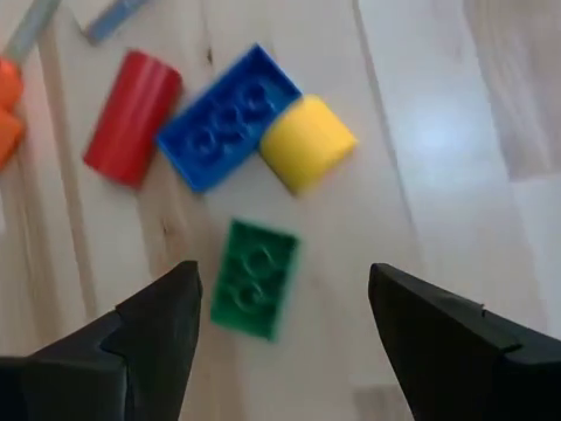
To avoid crossing, the arm entering from the image's left edge should take which object, the green brick at pixel (254, 278) or the red cylinder at pixel (132, 115)? the red cylinder
Would moving the red cylinder at pixel (132, 115) leftward in the camera view bring it horizontally closer to the green brick at pixel (254, 278)? no
Rejecting the object shown lower in the frame, which of the green brick at pixel (254, 278) or the blue brick at pixel (229, 117) would be chosen? the blue brick
